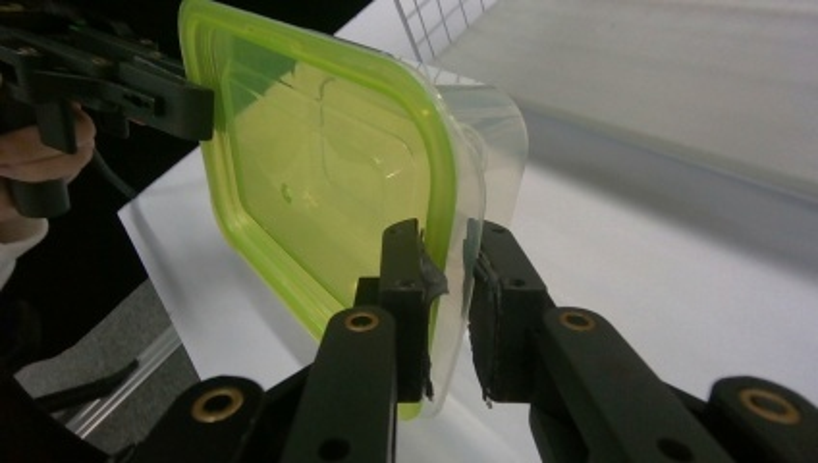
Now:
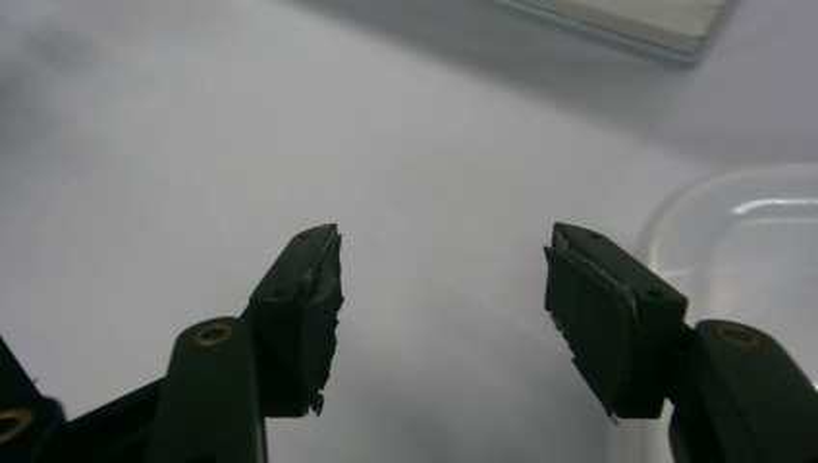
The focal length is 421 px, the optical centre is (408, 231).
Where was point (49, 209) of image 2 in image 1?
[295, 335]
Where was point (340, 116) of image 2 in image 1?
[617, 290]
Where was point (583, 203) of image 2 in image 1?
out of view
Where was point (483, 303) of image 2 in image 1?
out of view
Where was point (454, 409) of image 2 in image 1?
out of view
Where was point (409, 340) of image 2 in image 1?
out of view
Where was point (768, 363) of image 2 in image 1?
on the gripper
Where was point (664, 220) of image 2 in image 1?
out of view
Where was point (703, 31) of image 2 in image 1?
out of view
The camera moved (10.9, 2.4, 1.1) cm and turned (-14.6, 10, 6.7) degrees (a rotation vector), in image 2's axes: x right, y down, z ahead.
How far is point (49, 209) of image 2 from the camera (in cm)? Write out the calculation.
In image 1: (295, 335)
Lens distortion: small
Corrected for the turn = (295, 335) rotated by (14.6, -10, -6.7) degrees = (224, 246)
Parallax in x = 224 - 49 = 175 px
Pixels from centre = 224 - 408 = -184 px
Depth = (focal length * move right - pixels from centre * move ahead) / parallax = (421 * 10.9 - (-184) * 1.1) / 175 = (4588.9 - (-202.4)) / 175 = 4791.3 / 175 = 27.4 cm
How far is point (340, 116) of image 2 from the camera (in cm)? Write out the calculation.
In image 1: (617, 290)
Lens distortion: small
Corrected for the turn = (617, 290) rotated by (14.6, -10, -6.7) degrees = (531, 163)
Parallax in x = 531 - 340 = 191 px
Pixels from centre = 531 - 408 = 123 px
Depth = (focal length * move right - pixels from centre * move ahead) / parallax = (421 * 10.9 - 123 * 1.1) / 191 = (4588.9 - 135.3) / 191 = 4453.6 / 191 = 23.3 cm
